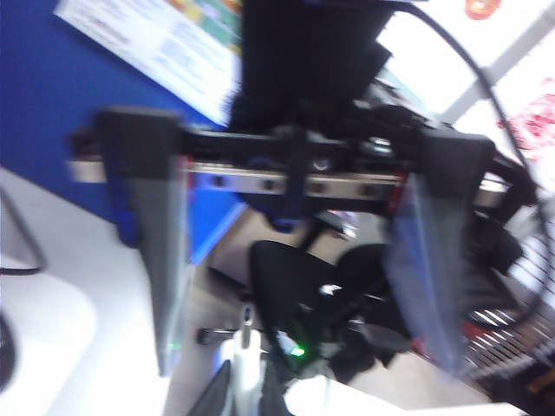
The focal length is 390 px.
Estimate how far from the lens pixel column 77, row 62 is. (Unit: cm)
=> Roughly 48.8 cm.
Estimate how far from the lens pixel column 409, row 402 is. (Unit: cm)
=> Roughly 219.4 cm.
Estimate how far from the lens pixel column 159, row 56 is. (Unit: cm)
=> Roughly 48.3 cm.
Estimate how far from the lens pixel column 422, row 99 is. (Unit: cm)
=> Roughly 178.0 cm.
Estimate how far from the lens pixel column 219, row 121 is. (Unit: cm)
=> Roughly 53.1 cm.
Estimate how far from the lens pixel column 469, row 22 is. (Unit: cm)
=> Roughly 161.6 cm.
